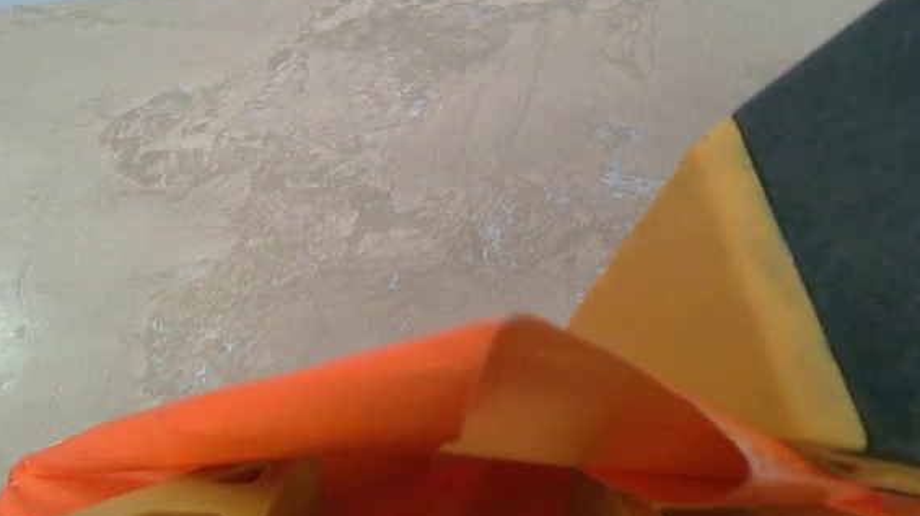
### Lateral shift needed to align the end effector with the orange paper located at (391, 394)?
0.2 inches left

